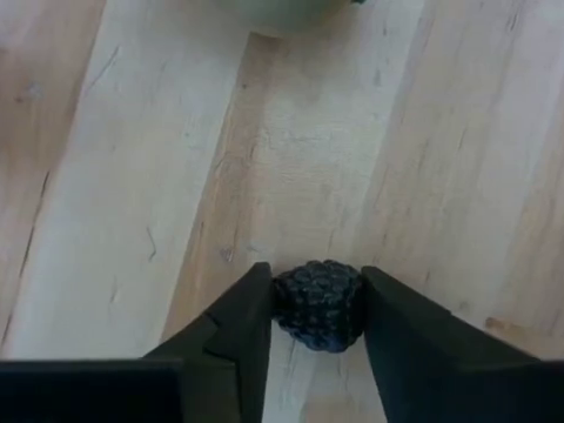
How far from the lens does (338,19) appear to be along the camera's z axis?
0.352 feet

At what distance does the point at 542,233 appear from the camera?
4.24 inches

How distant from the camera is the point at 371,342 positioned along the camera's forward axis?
3.62 inches

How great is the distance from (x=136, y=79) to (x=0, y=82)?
41 mm

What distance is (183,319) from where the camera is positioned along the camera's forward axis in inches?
4.38

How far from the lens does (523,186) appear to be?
107 millimetres

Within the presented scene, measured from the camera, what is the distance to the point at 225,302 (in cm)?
8.0

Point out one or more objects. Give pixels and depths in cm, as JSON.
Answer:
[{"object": "small bumpy dark berry", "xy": [319, 304], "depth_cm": 9.3}]

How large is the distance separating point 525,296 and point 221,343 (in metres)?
0.092

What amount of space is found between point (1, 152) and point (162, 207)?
5.1 centimetres

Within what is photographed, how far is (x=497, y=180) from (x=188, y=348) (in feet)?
0.310

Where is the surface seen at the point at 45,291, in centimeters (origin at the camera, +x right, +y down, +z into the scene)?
(-7.1, 2.4, 11.2)

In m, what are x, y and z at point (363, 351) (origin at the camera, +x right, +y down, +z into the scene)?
(0.024, 0.041, 0.110)

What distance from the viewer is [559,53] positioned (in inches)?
4.17

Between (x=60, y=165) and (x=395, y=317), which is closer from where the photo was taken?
(x=395, y=317)

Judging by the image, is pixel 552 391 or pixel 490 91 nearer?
pixel 552 391

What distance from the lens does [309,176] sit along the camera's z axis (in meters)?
0.109

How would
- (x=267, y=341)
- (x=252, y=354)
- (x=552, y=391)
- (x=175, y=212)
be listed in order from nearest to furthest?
(x=552, y=391), (x=252, y=354), (x=267, y=341), (x=175, y=212)
